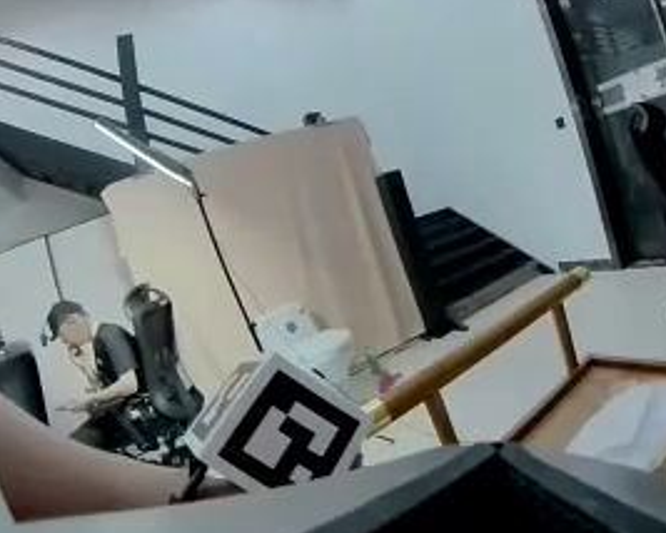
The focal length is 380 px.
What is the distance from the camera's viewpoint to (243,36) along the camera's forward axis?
14.277ft

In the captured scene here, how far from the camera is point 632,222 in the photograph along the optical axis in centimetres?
230.3

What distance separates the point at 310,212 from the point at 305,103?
7.511ft

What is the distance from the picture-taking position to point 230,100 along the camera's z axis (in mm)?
4307

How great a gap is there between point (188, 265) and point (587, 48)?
3306mm

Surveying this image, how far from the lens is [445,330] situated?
280.0cm

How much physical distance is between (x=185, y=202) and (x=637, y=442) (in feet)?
9.13

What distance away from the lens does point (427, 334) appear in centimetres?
288.2

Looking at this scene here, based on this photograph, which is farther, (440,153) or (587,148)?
(440,153)

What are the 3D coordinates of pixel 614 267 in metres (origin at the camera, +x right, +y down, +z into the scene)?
(2.209, 0.020, 2.440)

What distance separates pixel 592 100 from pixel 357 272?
2295 millimetres

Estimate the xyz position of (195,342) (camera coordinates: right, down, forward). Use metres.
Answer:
(-0.923, 0.491, 2.673)

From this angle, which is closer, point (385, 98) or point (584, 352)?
point (584, 352)

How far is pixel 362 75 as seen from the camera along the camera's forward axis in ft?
14.82

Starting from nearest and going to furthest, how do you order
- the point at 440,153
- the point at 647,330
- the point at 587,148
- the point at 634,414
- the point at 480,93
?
1. the point at 634,414
2. the point at 647,330
3. the point at 587,148
4. the point at 480,93
5. the point at 440,153

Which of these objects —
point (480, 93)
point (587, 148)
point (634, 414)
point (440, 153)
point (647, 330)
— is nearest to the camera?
point (634, 414)

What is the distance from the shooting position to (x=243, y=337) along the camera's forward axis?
107.04 inches

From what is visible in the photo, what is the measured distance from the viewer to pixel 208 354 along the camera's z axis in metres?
2.69

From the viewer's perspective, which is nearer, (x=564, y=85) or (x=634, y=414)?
(x=634, y=414)

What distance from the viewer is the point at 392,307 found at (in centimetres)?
289.1

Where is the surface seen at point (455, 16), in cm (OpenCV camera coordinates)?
(94.7, -236.1, 303.8)

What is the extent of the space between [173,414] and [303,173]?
1.72 meters

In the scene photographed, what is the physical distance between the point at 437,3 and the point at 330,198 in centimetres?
225.8
